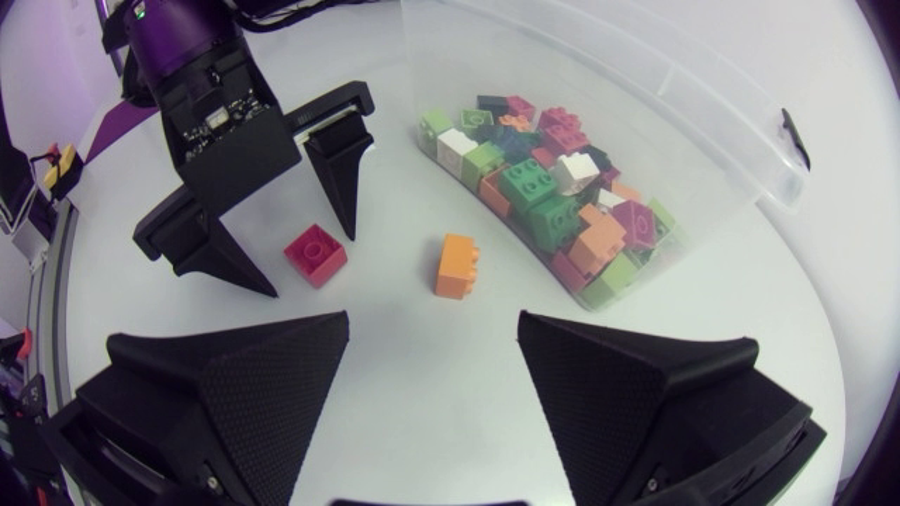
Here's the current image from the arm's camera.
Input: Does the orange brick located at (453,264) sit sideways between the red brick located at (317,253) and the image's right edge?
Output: yes
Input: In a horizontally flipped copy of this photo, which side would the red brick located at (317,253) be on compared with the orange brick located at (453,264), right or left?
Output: right
